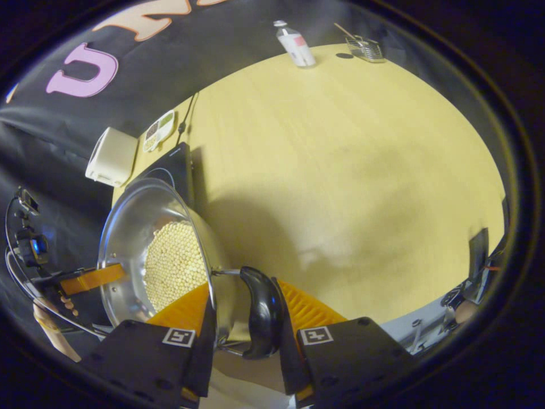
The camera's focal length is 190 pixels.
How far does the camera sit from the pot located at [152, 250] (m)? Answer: 0.223 m
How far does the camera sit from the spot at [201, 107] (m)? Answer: 0.458 m
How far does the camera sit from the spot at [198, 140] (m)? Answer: 0.406 m
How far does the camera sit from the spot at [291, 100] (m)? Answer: 0.338 m
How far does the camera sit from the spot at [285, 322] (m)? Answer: 0.083 m
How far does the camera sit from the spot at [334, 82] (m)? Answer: 0.314 m
